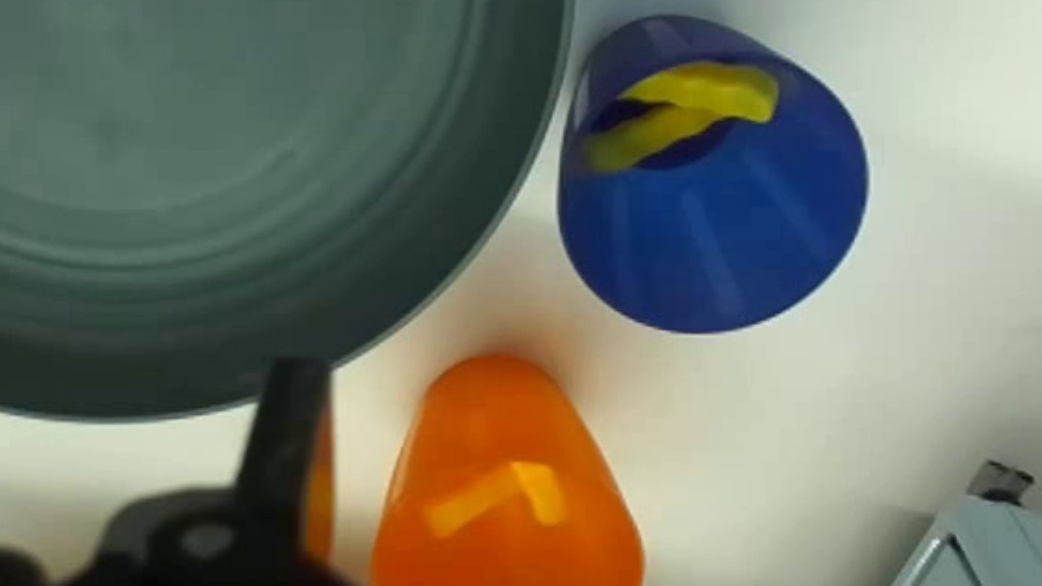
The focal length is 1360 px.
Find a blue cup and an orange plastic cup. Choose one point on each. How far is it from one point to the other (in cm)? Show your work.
Blue cup: pixel (716, 165), depth ≈ 40.6 cm
Orange plastic cup: pixel (510, 533), depth ≈ 41.3 cm
Offset across the image ≈ 12.7 cm
Depth offset = 41.3 − 40.6 = 0.7 cm
Distance = √(offset across the image² + depth offset²) = √(12.7² + 0.7²) = 12.7 cm
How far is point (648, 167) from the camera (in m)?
0.415
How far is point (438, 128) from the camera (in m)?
0.374
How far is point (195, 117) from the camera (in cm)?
39.0
